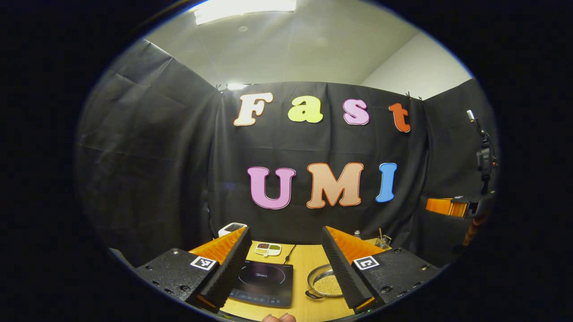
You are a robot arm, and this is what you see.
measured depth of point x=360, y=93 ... 83.4 centimetres
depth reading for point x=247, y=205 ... 87.5 centimetres
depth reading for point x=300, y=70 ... 183.2 centimetres
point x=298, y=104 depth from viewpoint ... 89.4 centimetres
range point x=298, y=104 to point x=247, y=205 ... 83.9 centimetres
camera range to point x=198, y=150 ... 84.9 centimetres
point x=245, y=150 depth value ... 90.7 centimetres
